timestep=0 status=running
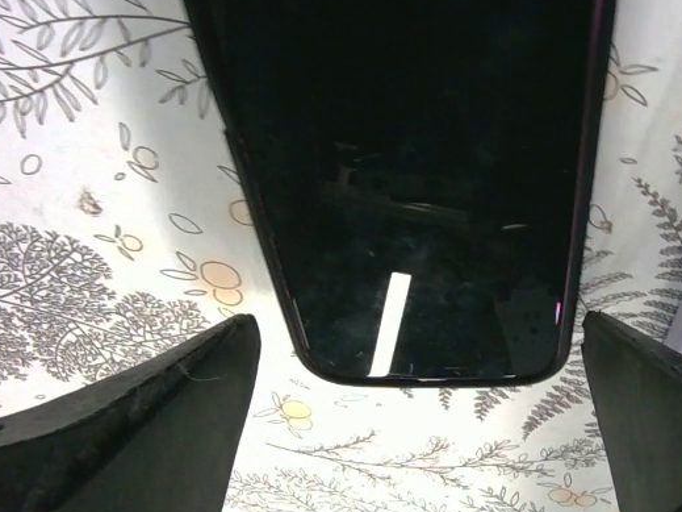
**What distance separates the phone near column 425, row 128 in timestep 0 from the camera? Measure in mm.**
116

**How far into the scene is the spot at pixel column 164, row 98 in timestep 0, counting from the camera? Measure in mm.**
132

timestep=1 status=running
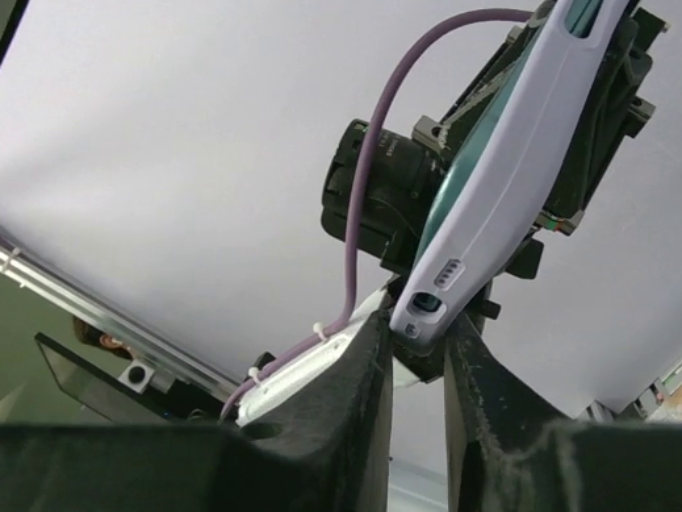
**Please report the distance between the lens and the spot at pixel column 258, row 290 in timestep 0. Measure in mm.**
165

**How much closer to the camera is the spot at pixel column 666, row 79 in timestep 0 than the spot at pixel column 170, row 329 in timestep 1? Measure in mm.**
776

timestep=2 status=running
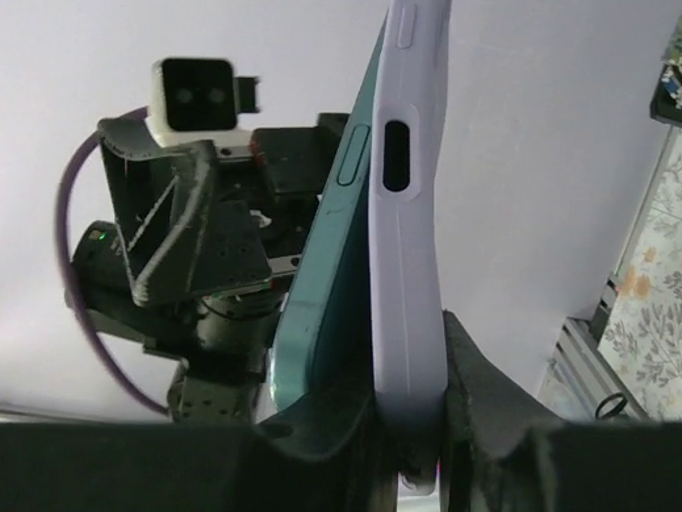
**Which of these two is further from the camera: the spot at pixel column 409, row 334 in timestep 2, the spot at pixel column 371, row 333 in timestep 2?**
spot at pixel column 371, row 333 in timestep 2

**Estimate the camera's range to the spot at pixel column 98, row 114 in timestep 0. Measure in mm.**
138

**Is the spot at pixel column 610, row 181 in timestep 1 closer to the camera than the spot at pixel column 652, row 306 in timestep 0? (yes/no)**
no

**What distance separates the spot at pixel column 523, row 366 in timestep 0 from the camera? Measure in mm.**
149

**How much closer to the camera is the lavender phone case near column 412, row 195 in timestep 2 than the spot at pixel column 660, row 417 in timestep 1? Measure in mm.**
543

